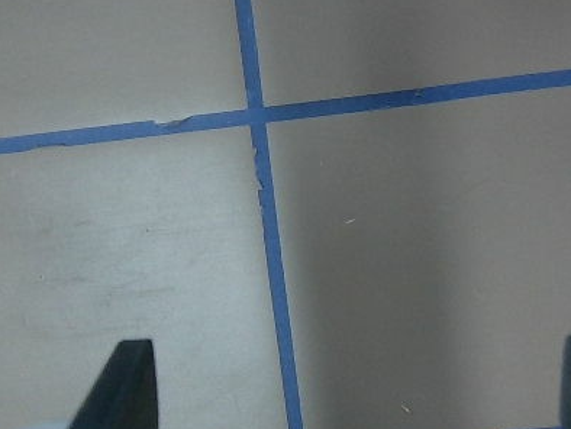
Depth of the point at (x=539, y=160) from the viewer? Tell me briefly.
0.421m or so.
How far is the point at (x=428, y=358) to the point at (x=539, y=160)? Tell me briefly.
The distance is about 0.148m.
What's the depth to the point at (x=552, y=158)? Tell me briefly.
Roughly 0.420m from the viewpoint.
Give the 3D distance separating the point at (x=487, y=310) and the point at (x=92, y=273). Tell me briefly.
I'd say 0.258m.
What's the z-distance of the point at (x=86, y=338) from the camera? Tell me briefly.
Estimated at 0.452m.
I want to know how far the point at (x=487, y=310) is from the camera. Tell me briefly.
Somewhere near 0.442m.
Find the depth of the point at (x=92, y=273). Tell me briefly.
It's about 0.443m away.
